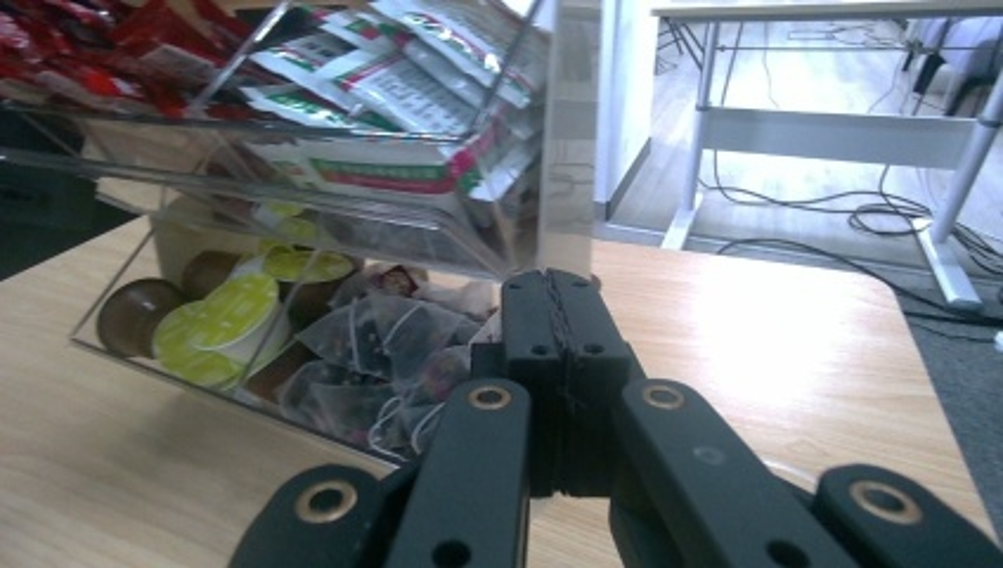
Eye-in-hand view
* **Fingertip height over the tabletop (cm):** 18.3
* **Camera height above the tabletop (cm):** 25.0
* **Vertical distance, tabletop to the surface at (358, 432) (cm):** 5.5
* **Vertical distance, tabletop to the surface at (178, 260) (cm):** 9.1
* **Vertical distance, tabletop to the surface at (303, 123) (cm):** 20.0
